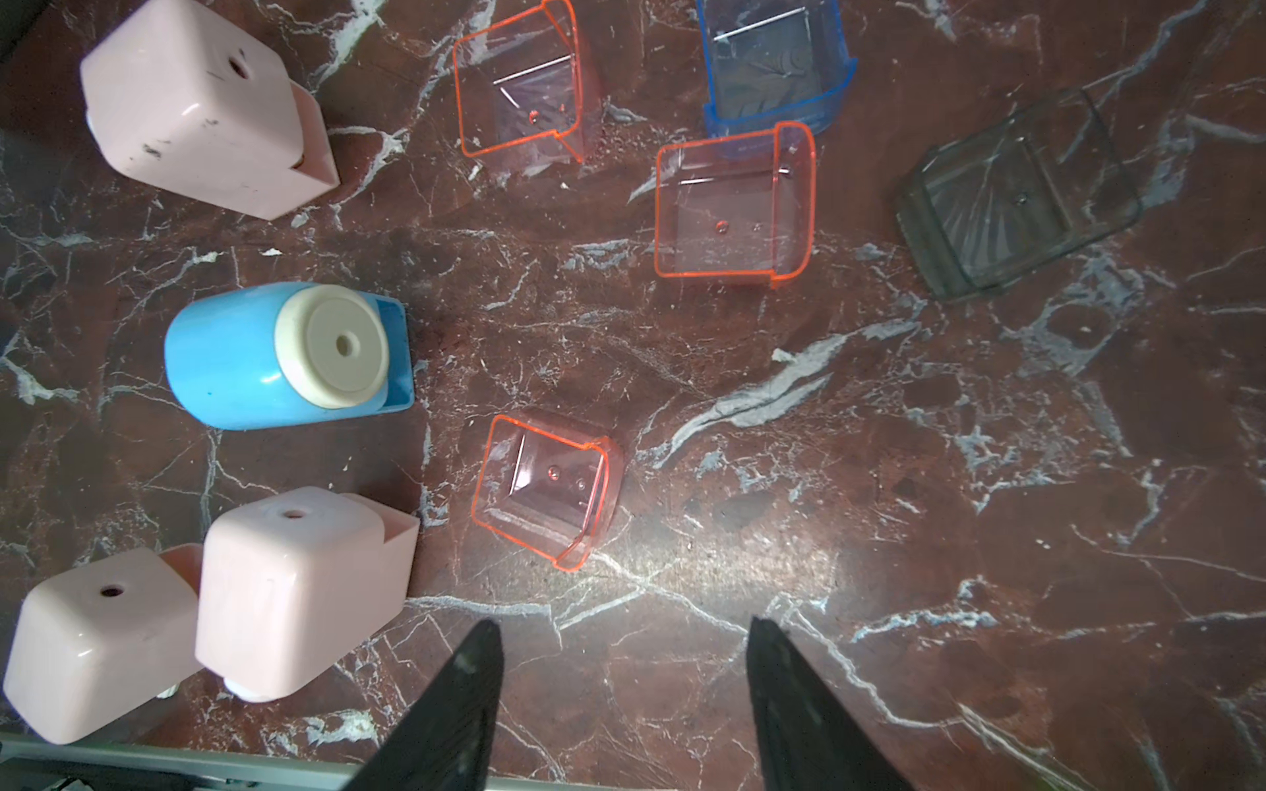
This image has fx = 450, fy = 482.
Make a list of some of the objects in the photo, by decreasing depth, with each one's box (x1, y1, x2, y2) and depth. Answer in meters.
clear orange plastic container: [471, 415, 624, 572], 0.234 m
clear orange plastic container: [453, 0, 602, 171], 0.228 m
clear orange plastic container: [655, 122, 816, 287], 0.206 m
clear blue plastic container: [696, 0, 857, 138], 0.199 m
pink plastic container: [80, 0, 339, 220], 0.182 m
clear gray plastic container: [897, 89, 1143, 301], 0.181 m
pink plastic container: [196, 487, 419, 702], 0.178 m
clear blue plastic container: [164, 282, 415, 430], 0.169 m

